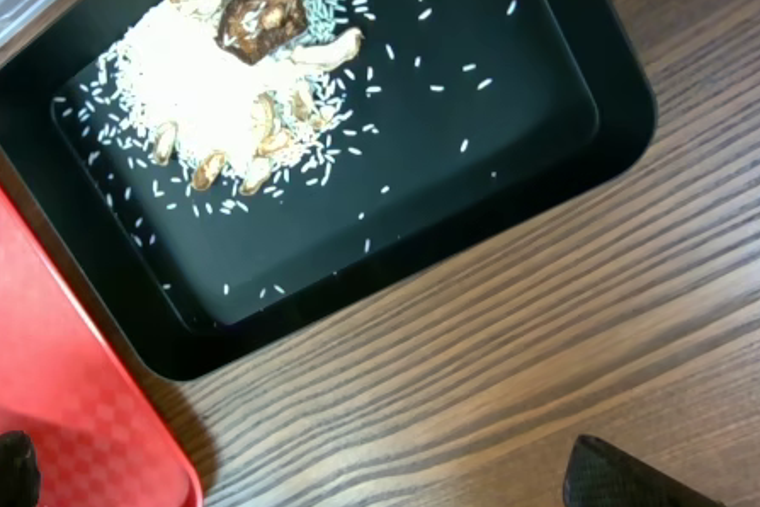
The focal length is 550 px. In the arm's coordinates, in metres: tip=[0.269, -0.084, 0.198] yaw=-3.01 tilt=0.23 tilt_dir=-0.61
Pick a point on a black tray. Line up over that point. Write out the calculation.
Black tray: at (556, 125)
Where the gripper would land: (370, 223)
Error right in the picture ~ 0.085 m
Error up in the picture ~ 0.051 m
Picture right, in the arm's axes = (cos(yaw), sin(yaw)) = (cos(-3.01), sin(-3.01)) = (-0.991, -0.131)
Picture up, in the arm's axes = (-sin(yaw), cos(yaw)) = (0.131, -0.991)
Move = error right * picture right + error up * picture up = 0.085 * (-0.991, -0.131) + 0.051 * (0.131, -0.991) = (-0.078, -0.062) m
Target = tip + move = (0.269, -0.084) + (-0.078, -0.062) = (0.191, -0.146) m
Length of the move = sqrt((-0.078)**2 + (-0.062)**2) = 0.100 m
Lined up to begin with (within 0.02 m)? 0.100 >= 0.02, so no
